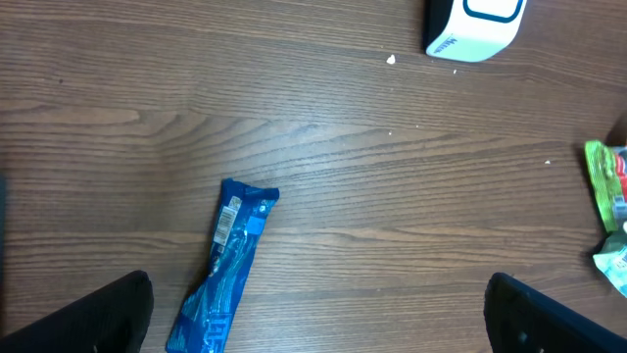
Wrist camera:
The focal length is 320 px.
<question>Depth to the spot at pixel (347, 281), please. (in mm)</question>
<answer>Approx. 375 millimeters</answer>
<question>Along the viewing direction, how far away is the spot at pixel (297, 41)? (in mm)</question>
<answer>Approx. 359 millimeters</answer>
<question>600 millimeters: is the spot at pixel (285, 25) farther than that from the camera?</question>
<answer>No</answer>
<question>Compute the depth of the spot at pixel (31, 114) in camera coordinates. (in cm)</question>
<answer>Approx. 30.1 centimeters</answer>
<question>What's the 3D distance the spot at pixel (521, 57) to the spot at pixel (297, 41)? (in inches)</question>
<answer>Approx. 12.3 inches</answer>
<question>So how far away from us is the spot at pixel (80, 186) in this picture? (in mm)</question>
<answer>Approx. 311 millimeters</answer>
